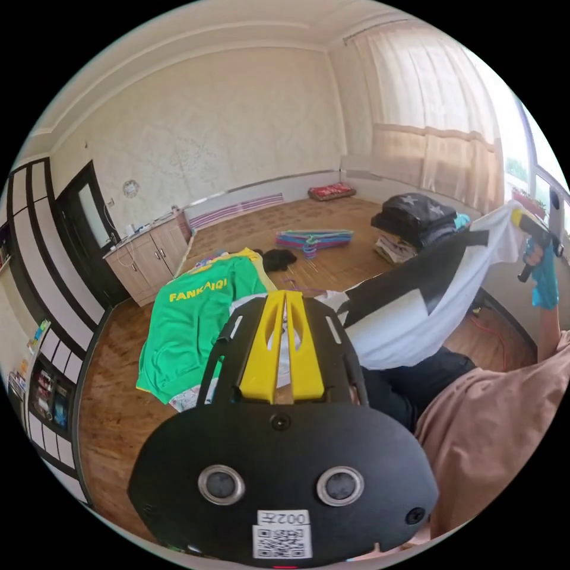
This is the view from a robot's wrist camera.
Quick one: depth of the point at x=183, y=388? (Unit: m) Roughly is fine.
0.5 meters

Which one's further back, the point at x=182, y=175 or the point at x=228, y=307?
The point at x=182, y=175

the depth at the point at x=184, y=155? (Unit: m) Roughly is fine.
1.7 meters

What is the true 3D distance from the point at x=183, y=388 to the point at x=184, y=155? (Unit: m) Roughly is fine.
2.8 meters

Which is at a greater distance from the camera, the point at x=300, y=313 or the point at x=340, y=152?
The point at x=340, y=152

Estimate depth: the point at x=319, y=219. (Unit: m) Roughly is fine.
1.7 meters

